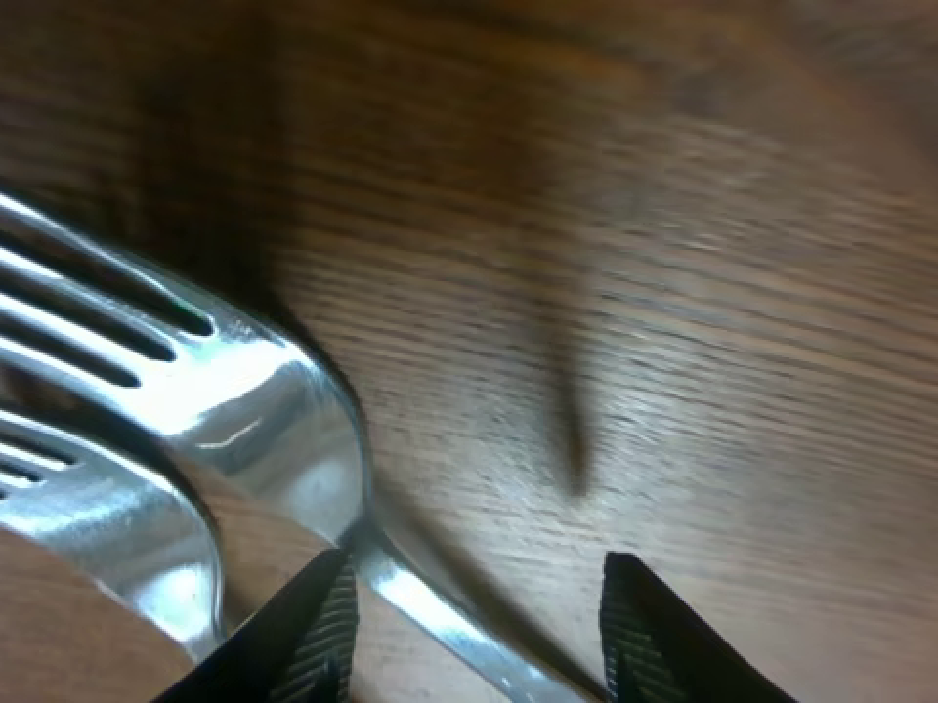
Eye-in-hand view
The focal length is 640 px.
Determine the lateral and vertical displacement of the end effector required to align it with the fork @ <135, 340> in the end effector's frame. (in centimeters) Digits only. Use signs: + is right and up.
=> (-4.6, 3.6)
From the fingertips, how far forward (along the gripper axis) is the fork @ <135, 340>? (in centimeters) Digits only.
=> 0.7
